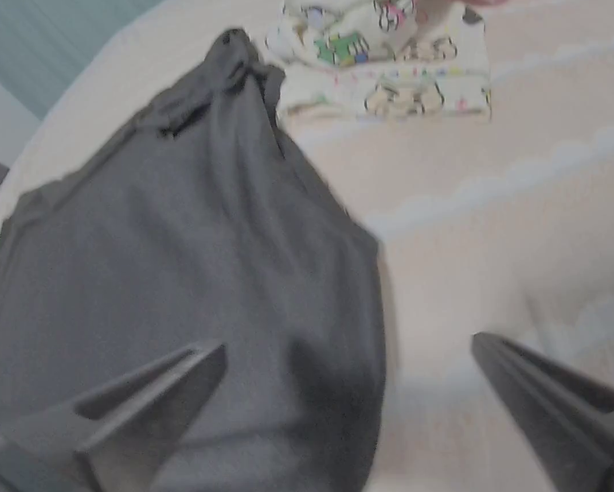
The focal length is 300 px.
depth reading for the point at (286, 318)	14cm
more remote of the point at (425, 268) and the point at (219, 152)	The point at (219, 152)
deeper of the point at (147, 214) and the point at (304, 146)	The point at (147, 214)
